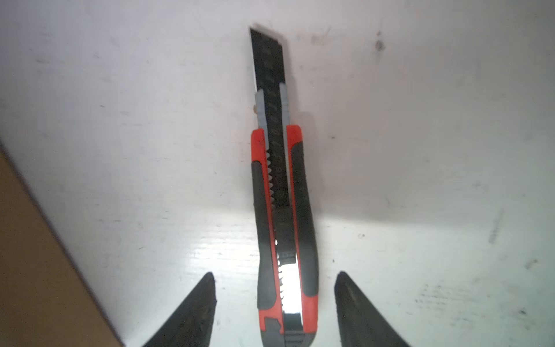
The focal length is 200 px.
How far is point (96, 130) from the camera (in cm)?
12.6
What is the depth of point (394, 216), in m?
0.125
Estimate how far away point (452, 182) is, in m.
0.120
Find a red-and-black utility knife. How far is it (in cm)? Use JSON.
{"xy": [288, 270], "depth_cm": 12.2}
